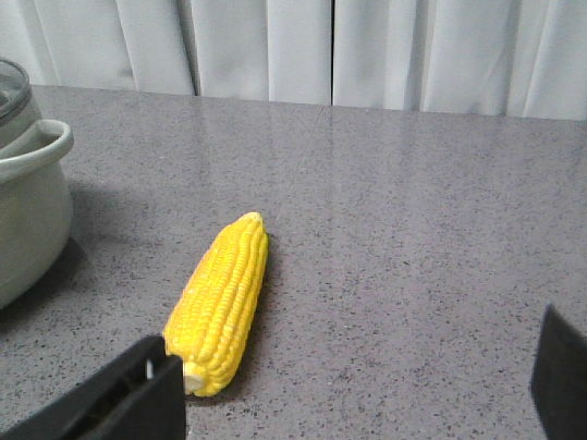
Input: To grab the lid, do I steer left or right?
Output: left
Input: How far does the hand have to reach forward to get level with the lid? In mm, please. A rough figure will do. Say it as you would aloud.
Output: three hundred twelve millimetres
